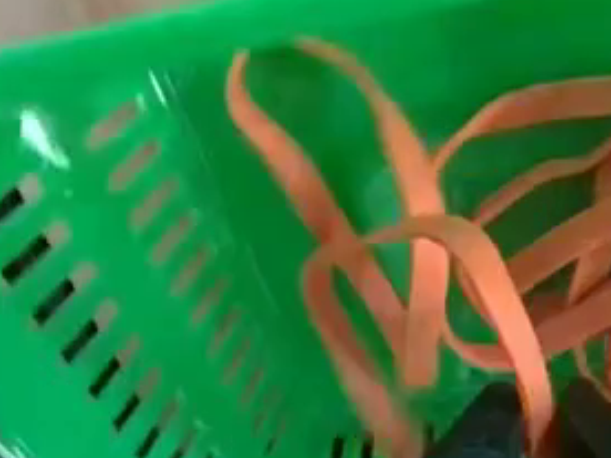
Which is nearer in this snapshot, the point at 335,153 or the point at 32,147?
the point at 32,147

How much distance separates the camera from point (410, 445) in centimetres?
14.8

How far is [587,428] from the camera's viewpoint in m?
0.079

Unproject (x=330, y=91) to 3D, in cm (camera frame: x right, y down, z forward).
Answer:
(0.5, -2.2, 12.3)

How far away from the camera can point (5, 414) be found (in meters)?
0.100

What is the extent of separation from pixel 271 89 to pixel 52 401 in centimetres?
5.7

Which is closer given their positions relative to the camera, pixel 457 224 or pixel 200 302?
pixel 457 224

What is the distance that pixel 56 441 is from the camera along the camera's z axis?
0.348 ft

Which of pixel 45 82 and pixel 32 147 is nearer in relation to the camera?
pixel 45 82

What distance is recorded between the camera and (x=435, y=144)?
0.406 ft

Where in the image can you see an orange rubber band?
(505, 363)

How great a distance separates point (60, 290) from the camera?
0.112 m

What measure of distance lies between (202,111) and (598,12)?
0.067 metres

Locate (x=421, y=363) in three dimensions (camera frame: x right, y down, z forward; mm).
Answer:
(21, 24, 127)

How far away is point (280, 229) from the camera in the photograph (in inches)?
5.45

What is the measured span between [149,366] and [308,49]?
0.057 m

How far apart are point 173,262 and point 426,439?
0.063 metres

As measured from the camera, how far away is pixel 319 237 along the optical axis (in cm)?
13.2
